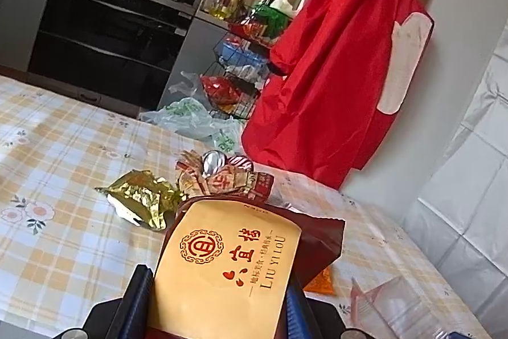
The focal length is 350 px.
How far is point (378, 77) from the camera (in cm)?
77.8
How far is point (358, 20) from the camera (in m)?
0.740
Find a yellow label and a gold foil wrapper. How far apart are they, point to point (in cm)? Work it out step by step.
Yellow label: pixel (221, 277), depth ≈ 11.1 cm
Gold foil wrapper: pixel (146, 200), depth ≈ 48.7 cm
Gap in the image plane ≈ 9.5 cm
Depth gap = 48.7 - 11.1 = 37.6 cm
Distance = sqrt(gap in the image plane^2 + depth gap^2) = sqrt(9.5^2 + 37.6^2) = 38.8 cm
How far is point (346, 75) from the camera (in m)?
0.788
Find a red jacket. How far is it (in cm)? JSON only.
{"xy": [320, 120], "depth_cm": 84.2}
